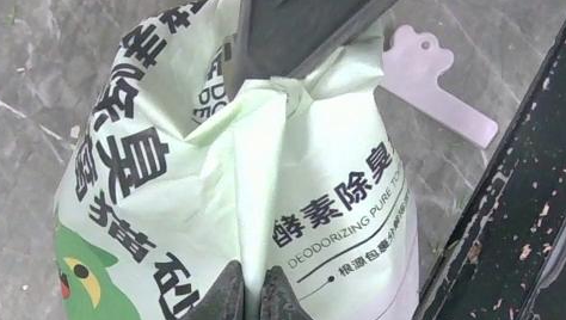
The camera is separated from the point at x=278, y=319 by 0.10 m.
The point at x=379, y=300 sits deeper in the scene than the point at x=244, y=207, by 0.04 m.
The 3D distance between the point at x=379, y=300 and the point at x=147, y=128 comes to 0.10 m.
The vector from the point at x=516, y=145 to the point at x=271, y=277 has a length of 0.30 m.
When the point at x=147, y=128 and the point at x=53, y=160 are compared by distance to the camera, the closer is the point at x=147, y=128.
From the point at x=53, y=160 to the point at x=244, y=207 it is 0.25 m.
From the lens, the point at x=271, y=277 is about 0.12 m away.
